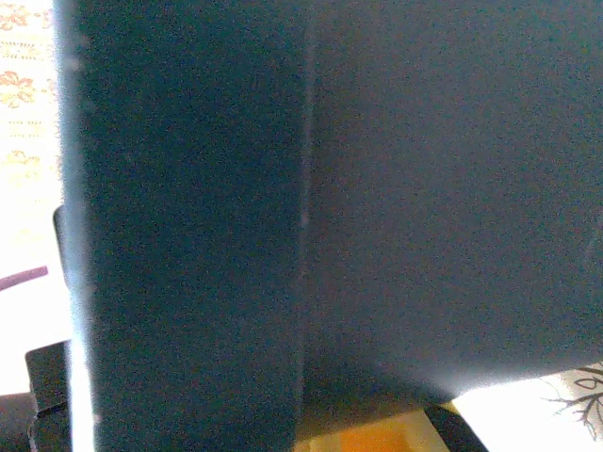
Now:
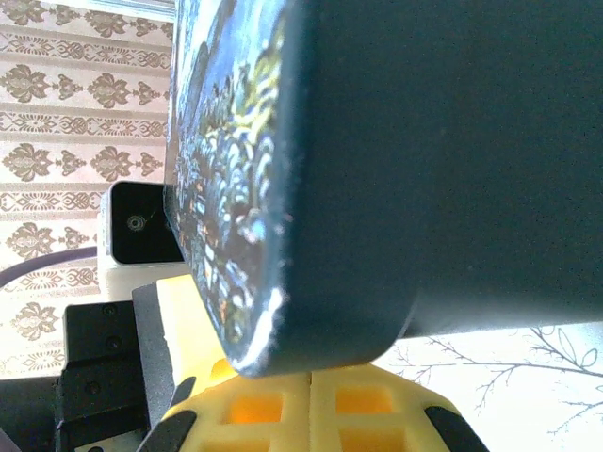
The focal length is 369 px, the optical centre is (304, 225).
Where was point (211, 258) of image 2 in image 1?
moved
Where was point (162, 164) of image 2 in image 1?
hidden
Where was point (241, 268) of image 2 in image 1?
moved
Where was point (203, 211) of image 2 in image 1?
moved
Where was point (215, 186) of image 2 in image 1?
moved
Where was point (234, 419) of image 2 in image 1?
moved
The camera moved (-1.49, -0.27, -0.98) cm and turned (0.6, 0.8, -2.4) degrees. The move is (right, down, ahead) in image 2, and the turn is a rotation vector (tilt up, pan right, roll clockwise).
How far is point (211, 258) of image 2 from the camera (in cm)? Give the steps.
Same point in image 1: it moved, so can't triangulate
Estimated depth: about 5.9 cm
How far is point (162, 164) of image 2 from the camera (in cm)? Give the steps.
Same point in image 1: hidden, so can't triangulate
Estimated depth: about 73.7 cm
